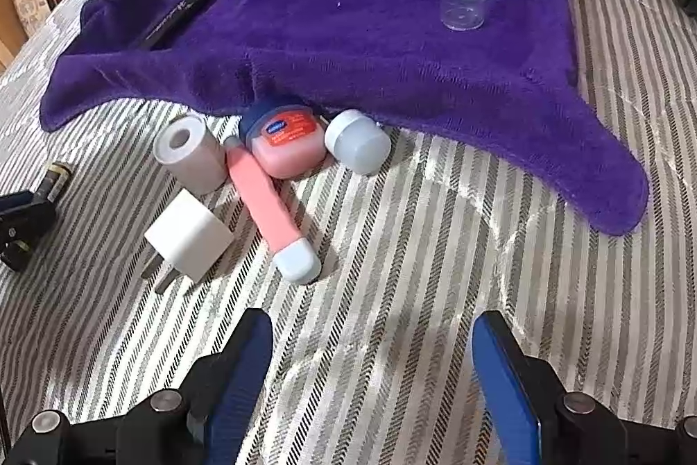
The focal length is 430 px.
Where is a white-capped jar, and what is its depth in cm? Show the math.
Pixel: (356, 140)
Endpoints: (329, 123), (384, 162)
Span in the image = √((384 - 329)² + (162 - 123)²) = 67 px
Physical span ≈ 2.9 cm
Depth = focal length · physical span / span in the image = 430 · 2.9 / 67 = 18.6 cm
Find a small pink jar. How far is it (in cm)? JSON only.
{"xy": [285, 144], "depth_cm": 18.3}
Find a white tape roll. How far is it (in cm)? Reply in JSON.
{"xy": [187, 150], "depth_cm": 17.8}
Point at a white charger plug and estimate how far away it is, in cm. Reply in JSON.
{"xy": [187, 237], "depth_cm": 16.4}
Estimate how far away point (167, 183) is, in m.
0.21
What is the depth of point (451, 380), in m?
0.14
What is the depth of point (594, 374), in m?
0.14
